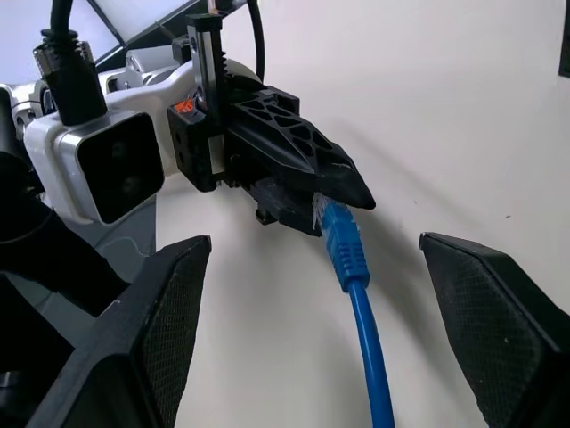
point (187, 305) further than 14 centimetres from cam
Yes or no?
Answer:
No
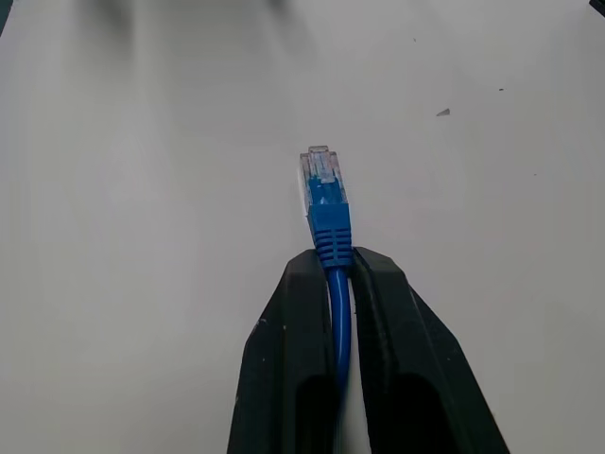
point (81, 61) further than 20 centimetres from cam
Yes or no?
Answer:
No
